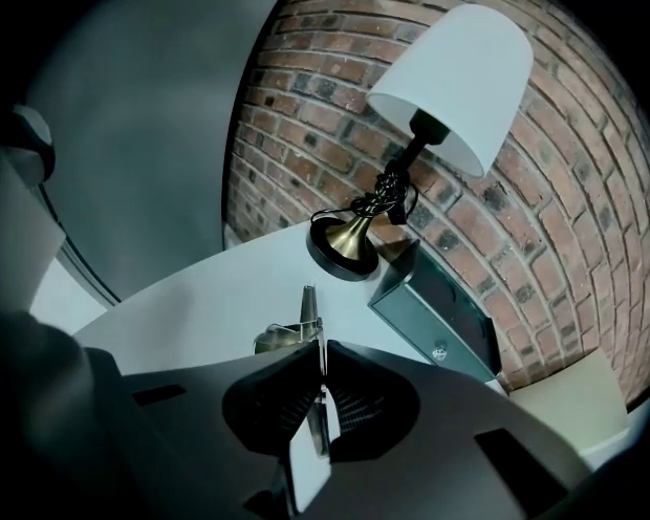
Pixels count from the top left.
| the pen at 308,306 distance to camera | 7 in |
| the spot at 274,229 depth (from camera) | 20 in |
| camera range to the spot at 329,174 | 13 in |
